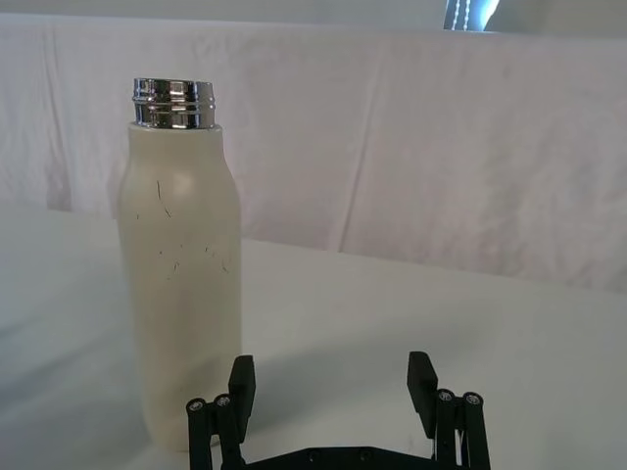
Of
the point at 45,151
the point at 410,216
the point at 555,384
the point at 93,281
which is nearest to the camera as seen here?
the point at 555,384

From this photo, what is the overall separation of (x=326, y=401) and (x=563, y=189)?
45.3cm

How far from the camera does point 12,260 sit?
1.594 ft

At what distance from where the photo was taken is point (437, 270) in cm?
53.4

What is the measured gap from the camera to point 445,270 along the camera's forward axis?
53.4cm

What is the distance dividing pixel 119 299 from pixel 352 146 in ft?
1.193

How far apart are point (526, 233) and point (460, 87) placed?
0.230 meters

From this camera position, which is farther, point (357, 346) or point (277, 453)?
point (357, 346)

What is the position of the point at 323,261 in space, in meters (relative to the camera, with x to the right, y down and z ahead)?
(0.009, 0.029, 0.537)

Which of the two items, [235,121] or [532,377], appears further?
[235,121]

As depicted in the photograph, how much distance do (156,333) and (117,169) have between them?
57.2 centimetres

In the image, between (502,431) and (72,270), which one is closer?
(502,431)

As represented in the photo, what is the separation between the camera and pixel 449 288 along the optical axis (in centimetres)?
48.4

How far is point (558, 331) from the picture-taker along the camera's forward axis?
1.336 feet

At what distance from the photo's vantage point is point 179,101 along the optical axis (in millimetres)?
177

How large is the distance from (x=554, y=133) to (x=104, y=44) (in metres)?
0.683

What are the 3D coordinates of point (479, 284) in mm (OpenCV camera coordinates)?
(211, 56, 499)

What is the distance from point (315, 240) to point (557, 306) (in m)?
0.341

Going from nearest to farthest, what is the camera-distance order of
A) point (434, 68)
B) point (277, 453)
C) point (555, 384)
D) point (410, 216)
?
point (277, 453) < point (555, 384) < point (434, 68) < point (410, 216)

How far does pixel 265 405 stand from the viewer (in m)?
0.290

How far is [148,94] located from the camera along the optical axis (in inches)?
6.82

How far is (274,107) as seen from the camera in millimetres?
569

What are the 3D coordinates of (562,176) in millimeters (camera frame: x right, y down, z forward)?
(338, -89, 526)
